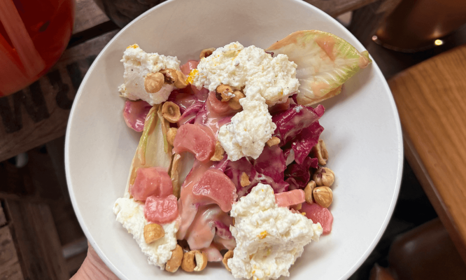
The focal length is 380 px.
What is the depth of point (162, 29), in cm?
26.2
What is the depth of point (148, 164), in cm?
26.3
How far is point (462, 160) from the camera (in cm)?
30.7
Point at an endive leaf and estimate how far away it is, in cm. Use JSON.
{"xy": [320, 63], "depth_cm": 26.3}
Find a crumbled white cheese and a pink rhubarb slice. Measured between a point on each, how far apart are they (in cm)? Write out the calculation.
Crumbled white cheese: pixel (249, 72), depth: about 24.4 cm
Pink rhubarb slice: pixel (215, 189), depth: about 23.9 cm
Offset across the image: about 7.7 cm
Depth offset = 24.4 - 23.9 = 0.5 cm
Distance = sqrt(offset across the image^2 + depth offset^2) = sqrt(7.7^2 + 0.5^2) = 7.7 cm
